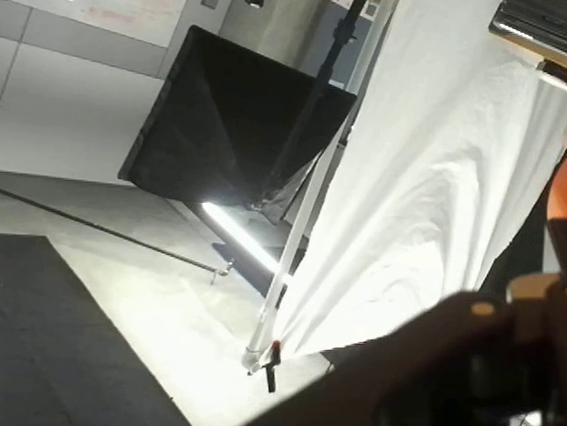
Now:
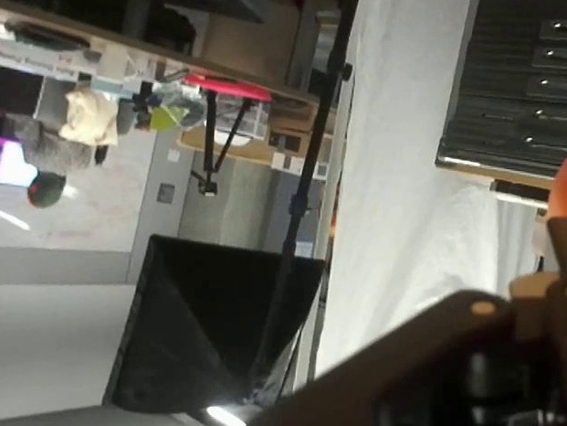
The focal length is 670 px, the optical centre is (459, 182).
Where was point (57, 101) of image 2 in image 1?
out of view
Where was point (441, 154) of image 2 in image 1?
[497, 20]
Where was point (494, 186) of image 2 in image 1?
[541, 65]
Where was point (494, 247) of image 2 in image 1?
[523, 128]
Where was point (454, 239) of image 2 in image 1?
[485, 111]
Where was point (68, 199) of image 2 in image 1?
out of view
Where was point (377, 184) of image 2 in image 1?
[424, 34]
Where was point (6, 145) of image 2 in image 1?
out of view
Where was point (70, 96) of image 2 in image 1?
out of view
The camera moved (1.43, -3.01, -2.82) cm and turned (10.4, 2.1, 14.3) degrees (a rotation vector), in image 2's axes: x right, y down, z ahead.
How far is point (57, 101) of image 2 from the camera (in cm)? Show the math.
Same point in image 1: out of view, so can't triangulate
Depth by eye ≈ 274.8 cm
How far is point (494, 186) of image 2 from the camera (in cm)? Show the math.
Same point in image 1: (541, 65)
Lens distortion: small
With the camera's turn undone = (541, 65) rotated by (-10.4, -2.1, -14.3) degrees = (499, 174)
Parallax in y = 174 - 186 = -12 px
Pixels from centre = 174 - 182 = -8 px
Depth = (focal length · move down - pixels from centre · move ahead) / parallax = (670 · (-3.01) - (-8) · (-2.82)) / (-12) = (-2016.7 - 22.56) / (-12) = -2039.26 / (-12) = 169.9 cm
